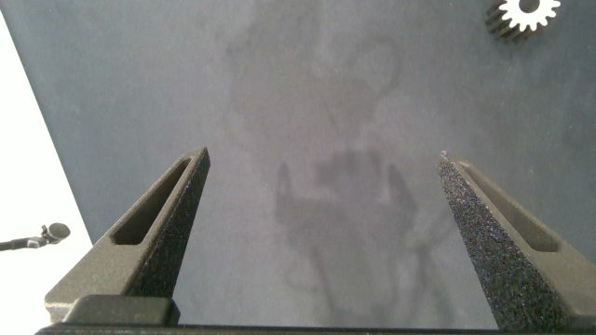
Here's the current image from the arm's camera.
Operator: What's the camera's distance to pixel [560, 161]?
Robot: The distance from the camera to pixel [560, 161] is 26.0 centimeters.
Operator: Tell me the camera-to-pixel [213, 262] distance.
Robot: In this image, the depth of pixel [213, 262] is roughly 31.0 centimeters.
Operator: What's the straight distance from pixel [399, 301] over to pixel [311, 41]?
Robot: A string stretched from pixel [399, 301] to pixel [311, 41] would measure 26.0 centimeters.
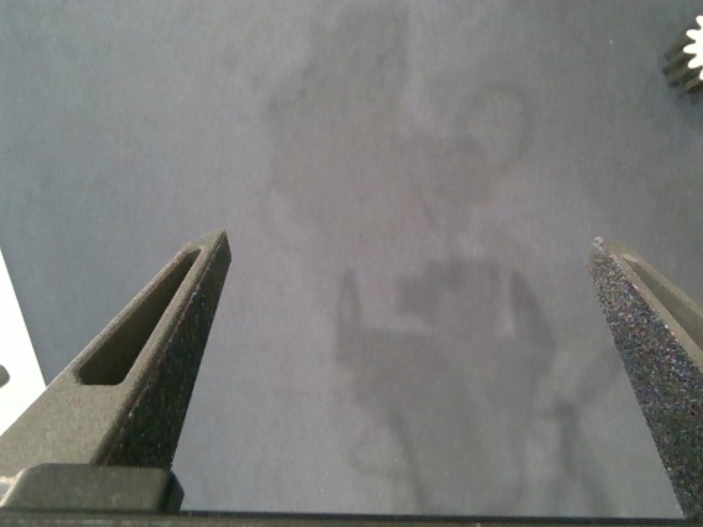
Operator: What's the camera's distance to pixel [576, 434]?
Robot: The distance from the camera to pixel [576, 434] is 27.6 centimeters.
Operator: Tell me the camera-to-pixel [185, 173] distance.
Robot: In this image, the depth of pixel [185, 173] is roughly 31.7 centimeters.
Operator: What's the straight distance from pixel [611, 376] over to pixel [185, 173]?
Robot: A string stretched from pixel [611, 376] to pixel [185, 173] would measure 29.4 centimeters.
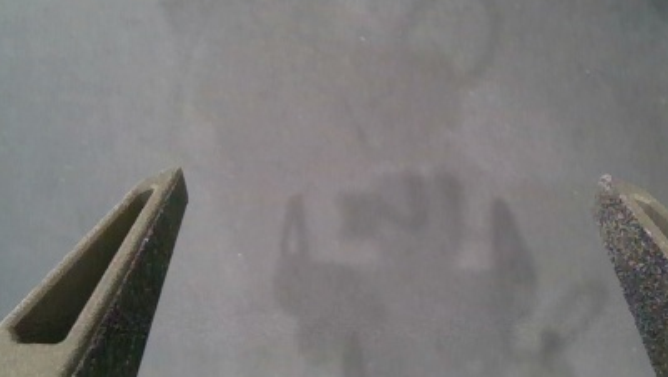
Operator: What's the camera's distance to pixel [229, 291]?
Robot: The distance from the camera to pixel [229, 291] is 28.6 centimeters.
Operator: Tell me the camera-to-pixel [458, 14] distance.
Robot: In this image, the depth of pixel [458, 14] is roughly 26.9 centimeters.
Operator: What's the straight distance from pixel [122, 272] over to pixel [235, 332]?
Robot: A string stretched from pixel [122, 272] to pixel [235, 332] would measure 20.7 centimeters.
